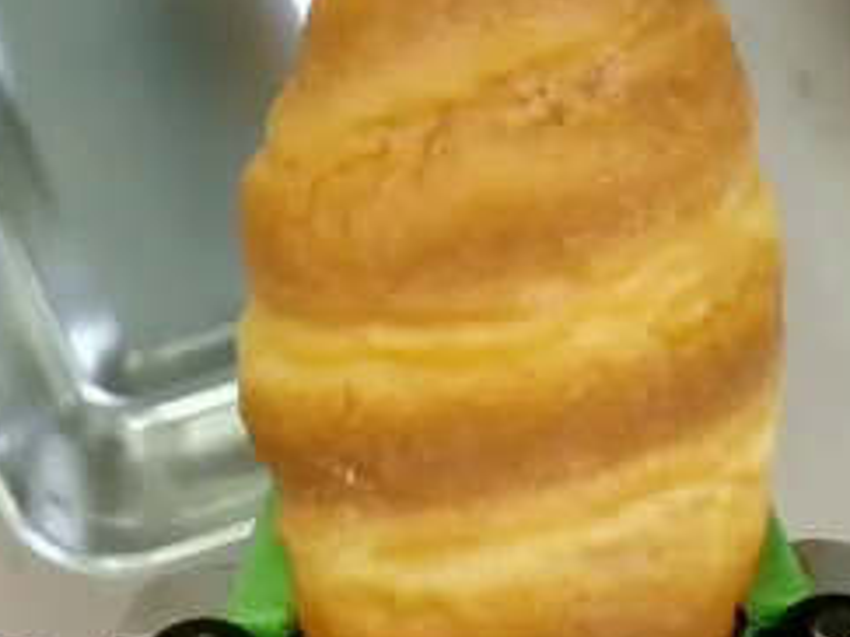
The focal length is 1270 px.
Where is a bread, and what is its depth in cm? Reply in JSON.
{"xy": [512, 306], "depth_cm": 10.4}
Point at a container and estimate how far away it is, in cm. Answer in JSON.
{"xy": [54, 61], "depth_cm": 29.1}
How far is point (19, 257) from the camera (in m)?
0.296
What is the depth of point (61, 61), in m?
0.292
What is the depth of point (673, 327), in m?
0.105
